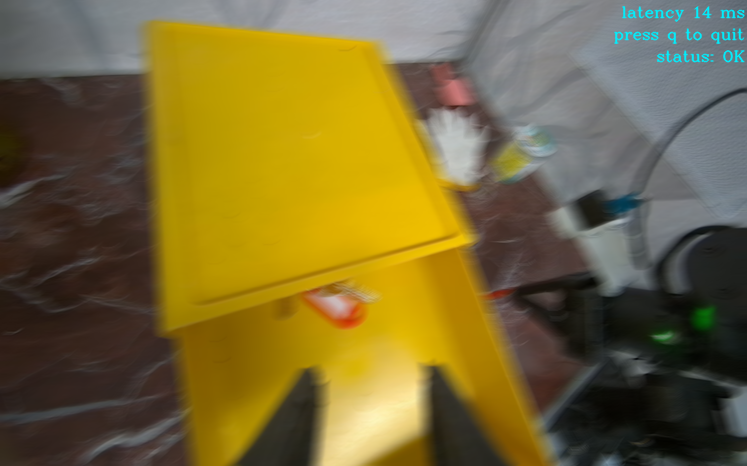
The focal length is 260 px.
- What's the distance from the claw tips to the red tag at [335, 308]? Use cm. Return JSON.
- {"estimate_cm": 11.4}
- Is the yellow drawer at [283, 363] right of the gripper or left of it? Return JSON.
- {"estimate": "left"}
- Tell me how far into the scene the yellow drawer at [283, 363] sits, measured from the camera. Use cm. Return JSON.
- {"estimate_cm": 18.4}
